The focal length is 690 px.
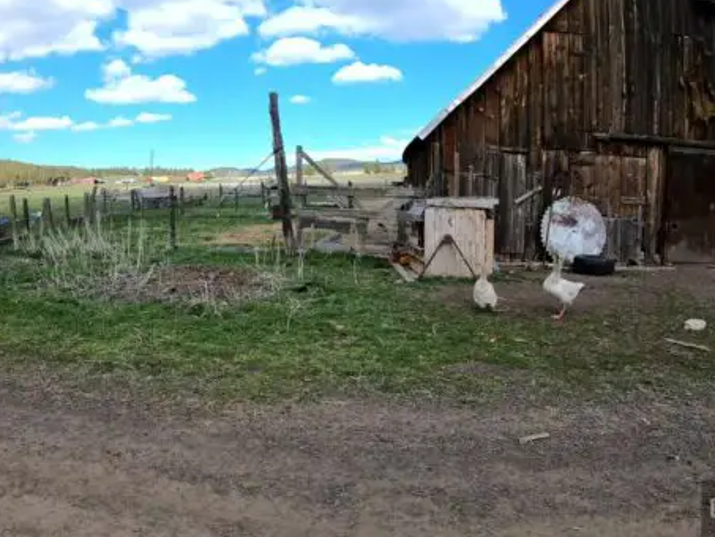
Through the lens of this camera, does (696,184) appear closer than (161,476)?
No

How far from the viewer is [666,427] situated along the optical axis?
5.96 meters

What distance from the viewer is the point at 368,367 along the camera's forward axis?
24.7 feet

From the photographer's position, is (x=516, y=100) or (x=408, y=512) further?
(x=516, y=100)

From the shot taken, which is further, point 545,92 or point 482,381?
point 545,92

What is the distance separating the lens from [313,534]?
4150 millimetres

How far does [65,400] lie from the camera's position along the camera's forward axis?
21.4 ft

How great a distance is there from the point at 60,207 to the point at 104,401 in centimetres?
3807

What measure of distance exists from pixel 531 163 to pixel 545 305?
5306 millimetres

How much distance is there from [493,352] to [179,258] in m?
9.34

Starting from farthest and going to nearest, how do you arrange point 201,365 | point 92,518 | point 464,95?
1. point 464,95
2. point 201,365
3. point 92,518

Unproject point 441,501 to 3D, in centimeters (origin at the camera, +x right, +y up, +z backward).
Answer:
(55, -153, -456)

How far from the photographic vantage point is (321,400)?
6.50 m

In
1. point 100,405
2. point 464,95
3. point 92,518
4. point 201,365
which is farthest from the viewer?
point 464,95

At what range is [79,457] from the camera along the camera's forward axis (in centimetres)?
521

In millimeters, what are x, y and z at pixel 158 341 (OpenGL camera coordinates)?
(-2430, -897, -8495)

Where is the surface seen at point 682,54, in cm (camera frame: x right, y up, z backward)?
(745, 490, -1583)

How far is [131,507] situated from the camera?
4.44 m

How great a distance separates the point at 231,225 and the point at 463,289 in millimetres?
16322

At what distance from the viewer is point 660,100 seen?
15.8 m

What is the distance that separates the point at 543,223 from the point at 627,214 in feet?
7.00

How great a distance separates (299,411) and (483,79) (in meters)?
10.8

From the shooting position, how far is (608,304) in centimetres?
1139
